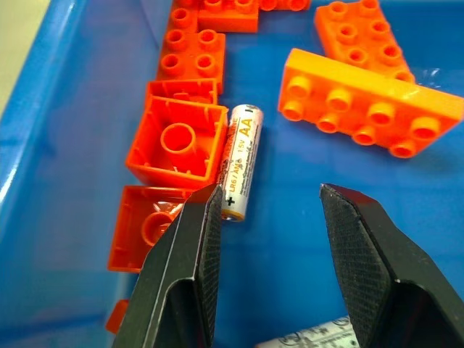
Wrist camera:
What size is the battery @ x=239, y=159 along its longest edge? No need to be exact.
I'd put the battery @ x=239, y=159 at 5 centimeters.
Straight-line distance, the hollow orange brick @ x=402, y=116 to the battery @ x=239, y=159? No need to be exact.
Around 6 centimeters, point to point.
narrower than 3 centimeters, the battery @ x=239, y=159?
yep
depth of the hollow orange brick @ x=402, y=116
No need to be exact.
It's roughly 11 centimeters from the lens.
